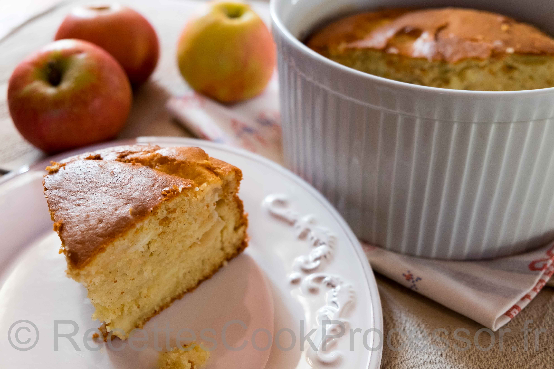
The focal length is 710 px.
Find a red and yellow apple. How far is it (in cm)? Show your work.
Pixel: (68, 96)
Edge pixels: (7, 103), (129, 88)
Size in the image = √((129 - 7)² + (103 - 88)²) = 123 px
Actual size ≈ 7.5 cm
Distance from the camera = focal length · actual size / size in the image = 710 · 7.5 / 123 = 43.3 cm
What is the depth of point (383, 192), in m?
0.371
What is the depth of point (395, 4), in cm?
42.8
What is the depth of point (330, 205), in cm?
39.4
